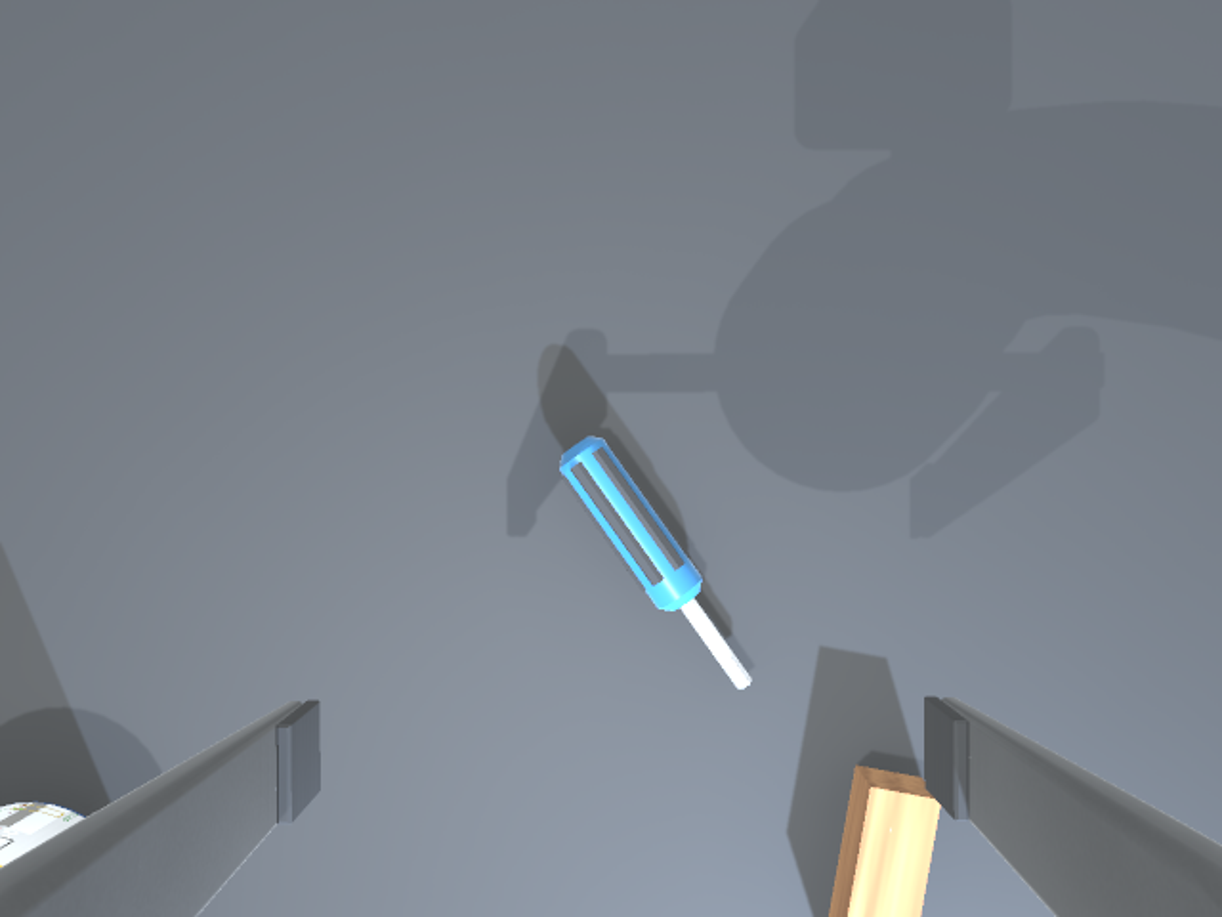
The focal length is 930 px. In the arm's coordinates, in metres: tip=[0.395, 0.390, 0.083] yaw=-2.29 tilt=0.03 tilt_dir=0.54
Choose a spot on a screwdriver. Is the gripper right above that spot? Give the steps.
Screwdriver: pixel (642, 539)
Going straight down, the gripper lands at: (631, 623)
Error right in the picture ≈ 0.004 m
Error up in the picture ≈ 0.027 m
Picture right, in the arm's axes = (cos(yaw), sin(yaw)) = (cos(-2.29), sin(-2.29)) = (-0.659, -0.752)
Picture up, in the arm's axes = (-sin(yaw), cos(yaw)) = (0.752, -0.659)
Move = error right × picture right + error up × picture up = 0.004 × (-0.659, -0.752) + 0.027 × (0.752, -0.659) = (0.018, -0.021) m
Goal = tip + move = (0.395, 0.390) + (0.018, -0.021) = (0.413, 0.369) m
Length of the move = √(0.018² + (-0.021)²) = 0.028 m
Lined up (within 0.02 m)? 0.028 ≥ 0.02, so no
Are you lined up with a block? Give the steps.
Block: pixel (884, 847)
Going straight down, the gripper lands at: (631, 623)
Error right in the picture ≈ 0.072 m
Error up in the picture ≈ -0.061 m
Picture right, in the arm's axes = (cos(yaw), sin(yaw)) = (cos(-2.29), sin(-2.29)) = (-0.659, -0.752)
Picture up, in the arm's axes = (-sin(yaw), cos(yaw)) = (0.752, -0.659)
Move = error right × picture right + error up × picture up = 0.072 × (-0.659, -0.752) + (-0.061) × (0.752, -0.659) = (-0.093, -0.014) m
Goal = tip + move = (0.395, 0.390) + (-0.093, -0.014) = (0.302, 0.376) m
Length of the move = √((-0.093)² + (-0.014)²) = 0.094 m
Lined up (within 0.02 m)? 0.094 ≥ 0.02, so no
